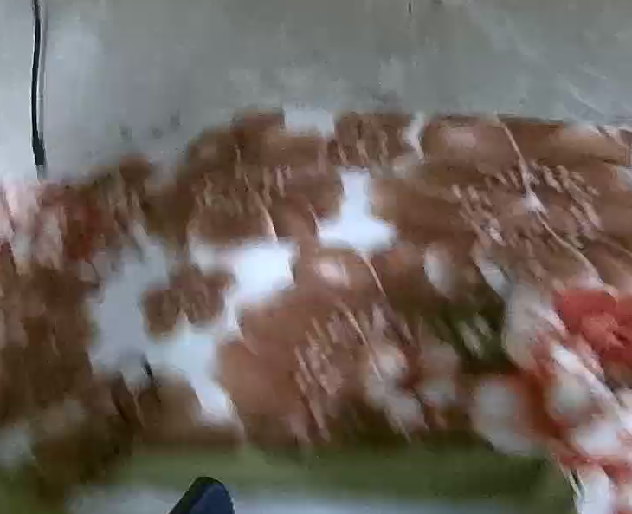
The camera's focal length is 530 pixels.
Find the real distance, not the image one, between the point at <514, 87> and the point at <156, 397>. Approximately 15.4 inches.
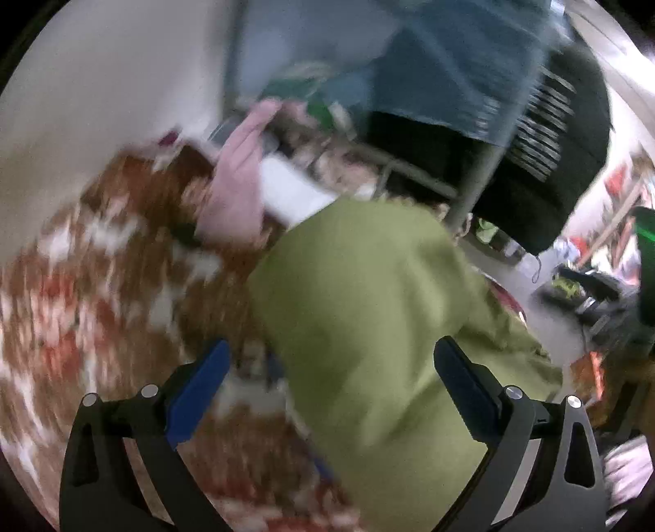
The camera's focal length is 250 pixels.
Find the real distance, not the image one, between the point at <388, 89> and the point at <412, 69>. Approximately 3.5 inches.
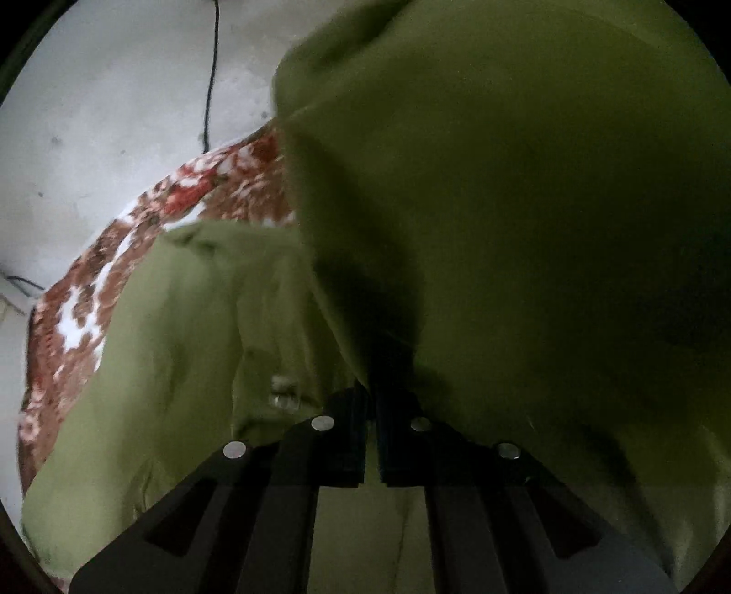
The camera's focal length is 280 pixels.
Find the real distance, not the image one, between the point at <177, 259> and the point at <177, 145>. Approximately 16.3 inches.
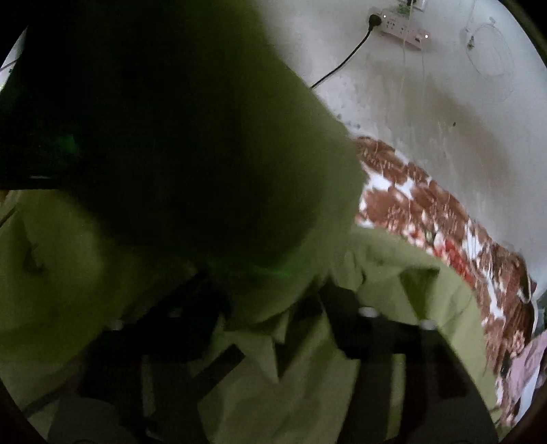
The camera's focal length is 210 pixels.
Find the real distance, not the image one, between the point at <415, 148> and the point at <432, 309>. Approximately 19.1 inches.
